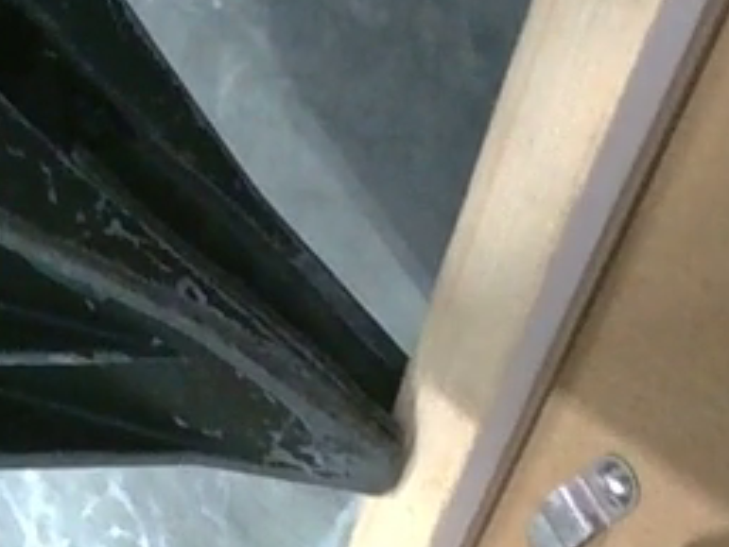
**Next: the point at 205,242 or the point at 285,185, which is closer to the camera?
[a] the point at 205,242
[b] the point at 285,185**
a

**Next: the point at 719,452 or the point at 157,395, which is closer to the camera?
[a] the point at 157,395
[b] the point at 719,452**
b

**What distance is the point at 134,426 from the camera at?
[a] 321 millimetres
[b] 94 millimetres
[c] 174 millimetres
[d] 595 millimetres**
c

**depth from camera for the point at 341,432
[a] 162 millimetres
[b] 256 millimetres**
a

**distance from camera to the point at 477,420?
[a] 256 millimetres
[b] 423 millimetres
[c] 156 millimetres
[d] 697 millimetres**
c

